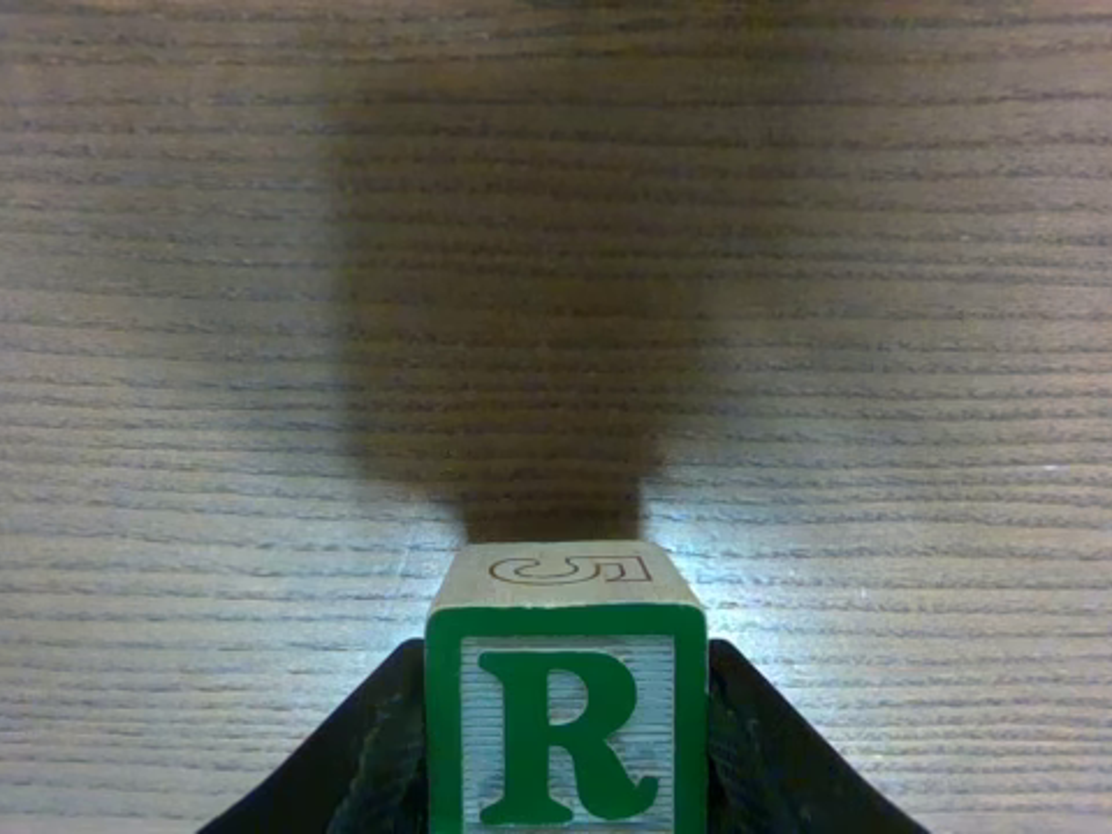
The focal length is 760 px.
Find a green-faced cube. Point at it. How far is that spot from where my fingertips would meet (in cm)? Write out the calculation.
Where the fingertips would meet: pixel (549, 684), depth ≈ 9.5 cm
Green-faced cube: pixel (564, 622), depth ≈ 8.0 cm
Forward = object depth - fingertip depth = 8.0 - 9.5 = -1.5 cm
Right of the fingertips ≈ 0.2 cm
Down from the fingertips ≈ -1.2 cm
Distance = √(forward² + right² + down²) = √((-1.5)² + 0.2² + (-1.2)²) = 1.9 cm
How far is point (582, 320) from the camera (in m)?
0.11
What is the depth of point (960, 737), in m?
0.13
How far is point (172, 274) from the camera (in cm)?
10.9
